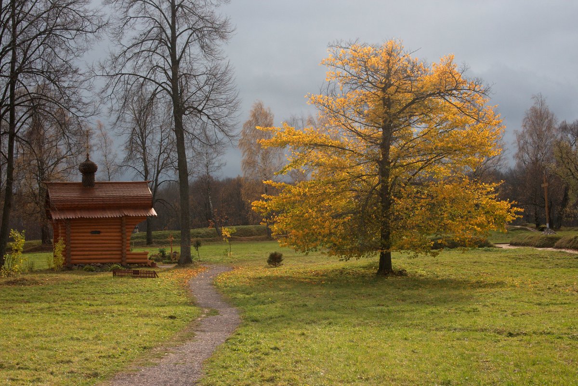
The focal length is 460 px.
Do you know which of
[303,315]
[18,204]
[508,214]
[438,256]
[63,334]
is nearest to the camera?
[63,334]

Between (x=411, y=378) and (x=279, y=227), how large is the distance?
10.7 metres

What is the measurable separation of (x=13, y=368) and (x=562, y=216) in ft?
176

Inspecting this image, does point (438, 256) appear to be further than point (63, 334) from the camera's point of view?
Yes

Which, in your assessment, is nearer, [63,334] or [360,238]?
[63,334]

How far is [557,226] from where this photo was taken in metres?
49.7

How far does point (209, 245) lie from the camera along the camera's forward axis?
4178cm

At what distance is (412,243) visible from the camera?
15.3 m

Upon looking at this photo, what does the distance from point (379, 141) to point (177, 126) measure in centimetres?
1031

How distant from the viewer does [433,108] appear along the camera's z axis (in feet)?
50.4

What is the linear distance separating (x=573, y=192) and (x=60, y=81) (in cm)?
4194

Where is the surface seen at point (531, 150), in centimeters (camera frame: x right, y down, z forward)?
(2653, -467, 5025)

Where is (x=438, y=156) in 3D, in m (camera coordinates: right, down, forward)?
(5.09, -1.24, 15.59)

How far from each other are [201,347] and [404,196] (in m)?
10.1

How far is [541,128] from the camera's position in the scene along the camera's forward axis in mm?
49094

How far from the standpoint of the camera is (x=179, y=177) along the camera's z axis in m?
22.3

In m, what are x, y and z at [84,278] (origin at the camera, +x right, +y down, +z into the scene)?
(-7.24, 3.01, 16.23)

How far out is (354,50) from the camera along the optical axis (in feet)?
51.3

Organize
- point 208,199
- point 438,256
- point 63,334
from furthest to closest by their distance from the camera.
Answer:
1. point 208,199
2. point 438,256
3. point 63,334

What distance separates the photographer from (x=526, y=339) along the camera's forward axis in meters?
7.61

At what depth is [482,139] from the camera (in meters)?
15.0

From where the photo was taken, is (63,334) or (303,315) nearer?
(63,334)

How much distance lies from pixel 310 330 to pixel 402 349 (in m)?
2.06
